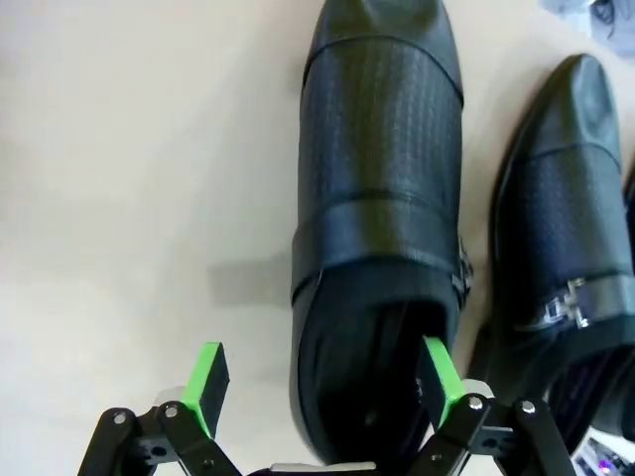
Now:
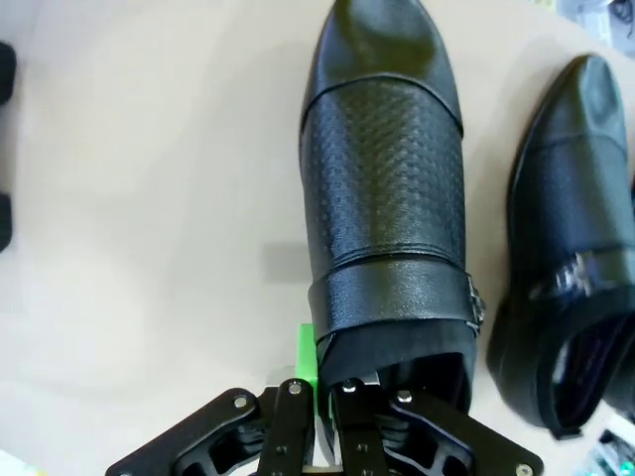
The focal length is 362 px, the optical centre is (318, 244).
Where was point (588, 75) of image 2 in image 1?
[582, 78]
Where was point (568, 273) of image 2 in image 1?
[558, 304]
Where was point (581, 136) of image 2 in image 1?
[575, 145]
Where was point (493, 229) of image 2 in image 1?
[474, 248]
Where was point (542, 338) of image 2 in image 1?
[527, 370]
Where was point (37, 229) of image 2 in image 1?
out of view
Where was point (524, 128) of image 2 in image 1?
[510, 136]
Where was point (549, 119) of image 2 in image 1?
[538, 127]
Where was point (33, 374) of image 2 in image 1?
out of view
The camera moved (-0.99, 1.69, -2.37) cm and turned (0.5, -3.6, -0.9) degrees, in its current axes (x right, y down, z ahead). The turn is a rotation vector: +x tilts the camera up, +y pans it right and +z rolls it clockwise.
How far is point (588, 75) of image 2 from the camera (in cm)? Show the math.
Same point in image 1: (582, 78)
Lens distortion: too large to triangulate
Depth ≈ 17.8 cm
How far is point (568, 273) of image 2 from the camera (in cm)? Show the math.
Same point in image 1: (558, 304)
Lens distortion: too large to triangulate
Depth ≈ 17.4 cm
